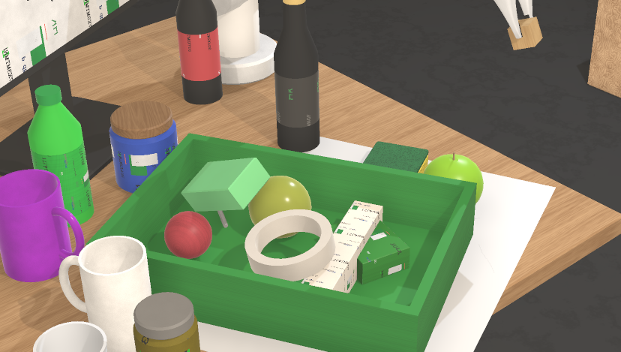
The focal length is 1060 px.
How far off is the ball at (188, 235) from whoever took this picture, in cm?
124 cm
How far off is the spot at pixel (176, 206) from whoever took this picture, in cm?
136 cm
How far off is the jar at (140, 141) from whoever took this picture, in cm?
135 cm
How far off is the spot at pixel (339, 209) from whoever took this picture, in cm?
134 cm
How far off is the spot at pixel (326, 203) from whoever took this picture, in cm?
135 cm
